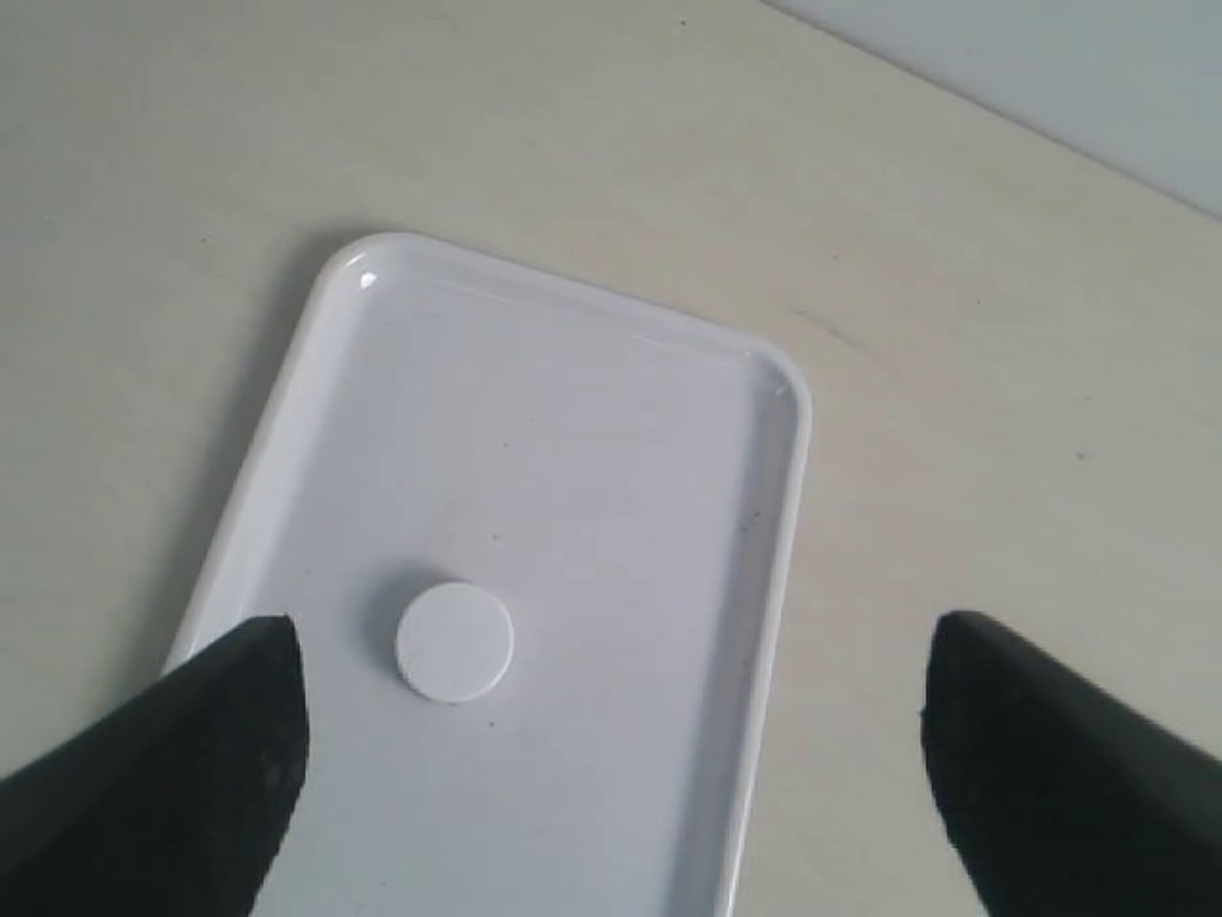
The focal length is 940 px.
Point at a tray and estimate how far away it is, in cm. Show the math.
Location: (575, 449)
Edge pixels: (210, 555), (772, 646)
Apparent size = √((772 − 210)² + (646 − 555)²) = 569 px
Physical size ≈ 19.4 cm
Depth = focal length × physical size ÷ apparent size = 940 × 19.4 ÷ 569 = 32.0 cm
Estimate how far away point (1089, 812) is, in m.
0.09
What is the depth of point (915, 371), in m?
0.39
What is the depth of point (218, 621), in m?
0.31
